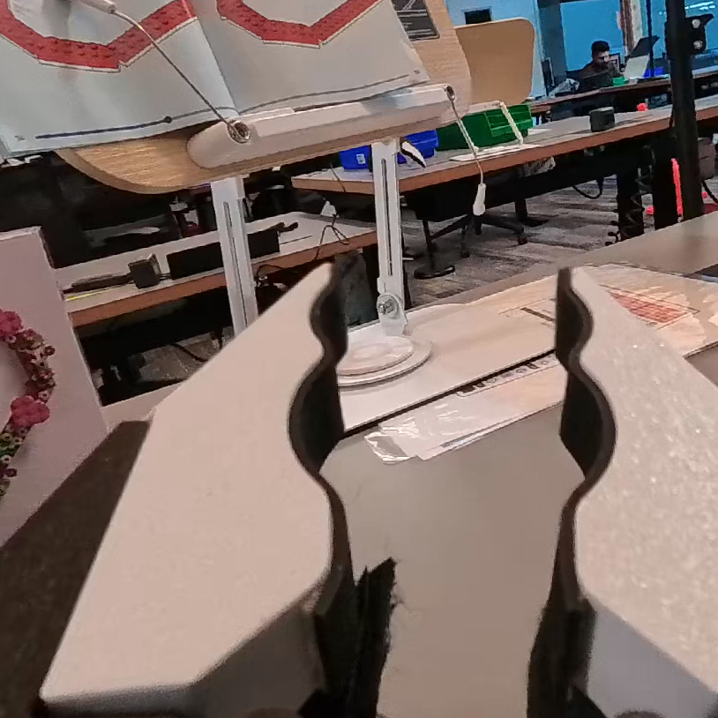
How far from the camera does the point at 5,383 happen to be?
346mm

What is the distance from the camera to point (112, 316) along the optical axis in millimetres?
1552

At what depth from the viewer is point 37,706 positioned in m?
0.067

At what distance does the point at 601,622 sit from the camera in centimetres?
6.7

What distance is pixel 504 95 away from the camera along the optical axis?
195.1 centimetres
